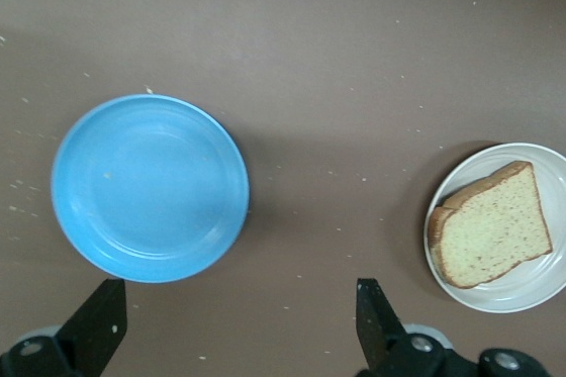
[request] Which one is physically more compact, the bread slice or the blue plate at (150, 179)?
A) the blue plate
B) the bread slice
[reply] B)
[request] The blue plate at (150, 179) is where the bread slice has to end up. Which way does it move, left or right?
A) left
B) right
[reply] A)
